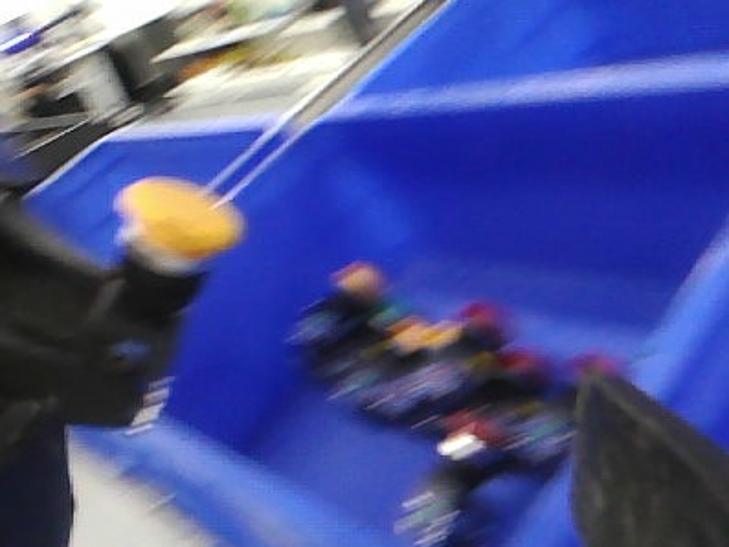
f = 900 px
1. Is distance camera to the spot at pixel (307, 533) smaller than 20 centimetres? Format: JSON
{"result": false}
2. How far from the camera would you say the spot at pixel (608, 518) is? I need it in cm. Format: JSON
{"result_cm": 10.9}
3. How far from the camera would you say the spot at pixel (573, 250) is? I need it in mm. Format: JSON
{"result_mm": 655}
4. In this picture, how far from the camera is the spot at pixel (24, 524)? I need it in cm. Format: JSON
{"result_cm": 10.0}
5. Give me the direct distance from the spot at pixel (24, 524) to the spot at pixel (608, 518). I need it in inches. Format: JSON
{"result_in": 2.6}
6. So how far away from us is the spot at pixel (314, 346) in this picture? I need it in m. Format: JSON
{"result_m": 0.679}
